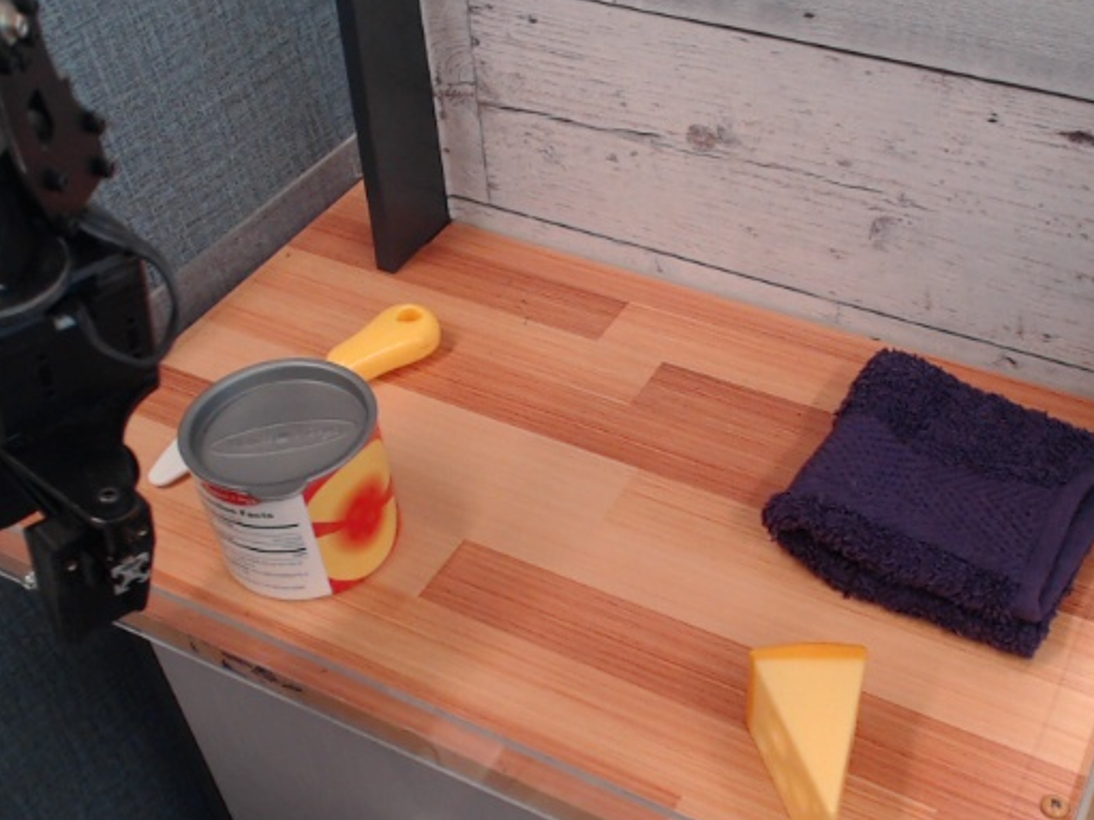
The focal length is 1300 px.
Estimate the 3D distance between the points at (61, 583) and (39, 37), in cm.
13.4
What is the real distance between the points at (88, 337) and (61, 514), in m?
0.046
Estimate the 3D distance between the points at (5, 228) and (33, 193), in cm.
1.1
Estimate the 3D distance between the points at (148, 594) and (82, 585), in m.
0.029
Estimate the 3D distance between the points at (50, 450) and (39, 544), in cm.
2.4
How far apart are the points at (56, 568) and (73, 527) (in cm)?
1.1
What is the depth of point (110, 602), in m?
0.362
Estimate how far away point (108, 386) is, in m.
0.338
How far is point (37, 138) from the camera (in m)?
0.280
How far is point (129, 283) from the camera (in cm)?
32.5
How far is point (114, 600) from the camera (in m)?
0.363
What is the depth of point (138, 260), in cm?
32.3
